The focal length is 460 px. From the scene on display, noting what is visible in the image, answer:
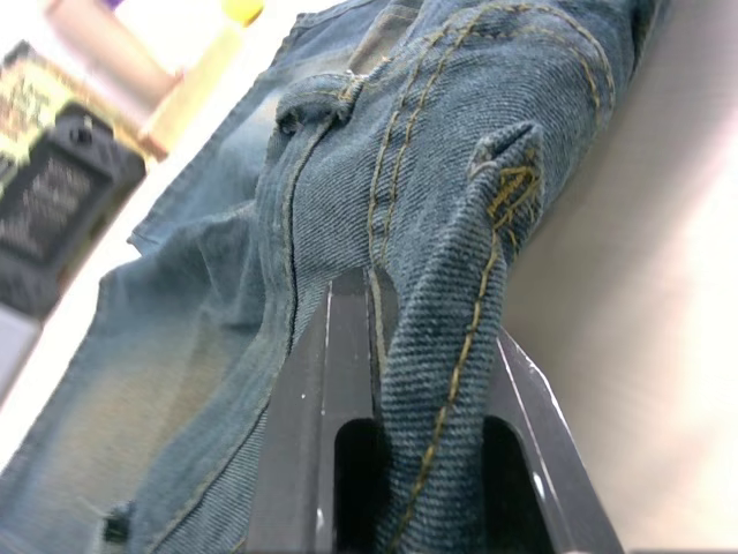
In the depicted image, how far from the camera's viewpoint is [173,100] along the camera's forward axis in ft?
1.70

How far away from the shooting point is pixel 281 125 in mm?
156

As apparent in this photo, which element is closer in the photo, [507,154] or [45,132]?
[507,154]

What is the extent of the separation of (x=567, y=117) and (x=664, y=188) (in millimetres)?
51

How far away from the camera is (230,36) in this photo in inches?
22.82

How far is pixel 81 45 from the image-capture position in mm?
527

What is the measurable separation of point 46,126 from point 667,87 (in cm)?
58.3

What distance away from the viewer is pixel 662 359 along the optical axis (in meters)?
0.10

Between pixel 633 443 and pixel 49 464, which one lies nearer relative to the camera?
pixel 633 443

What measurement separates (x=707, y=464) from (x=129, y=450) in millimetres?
196

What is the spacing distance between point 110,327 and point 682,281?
0.897 ft

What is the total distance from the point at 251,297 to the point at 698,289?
0.437 ft

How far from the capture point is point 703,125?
0.404ft

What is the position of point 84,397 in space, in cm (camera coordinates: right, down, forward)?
(-15.3, 6.7, 24.2)

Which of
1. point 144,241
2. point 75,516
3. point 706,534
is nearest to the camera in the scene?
point 706,534

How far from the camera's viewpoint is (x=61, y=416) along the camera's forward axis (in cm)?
25.2

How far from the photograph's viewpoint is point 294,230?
122 millimetres

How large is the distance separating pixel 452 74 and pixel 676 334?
78 millimetres

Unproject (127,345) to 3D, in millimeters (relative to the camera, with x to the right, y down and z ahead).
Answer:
(-127, 38, 237)

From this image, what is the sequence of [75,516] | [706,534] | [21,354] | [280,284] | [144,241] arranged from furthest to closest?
[21,354], [144,241], [75,516], [280,284], [706,534]

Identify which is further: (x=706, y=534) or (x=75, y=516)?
(x=75, y=516)

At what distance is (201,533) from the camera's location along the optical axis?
0.10 meters

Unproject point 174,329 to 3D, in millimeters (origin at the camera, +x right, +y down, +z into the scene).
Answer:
(-91, 26, 212)
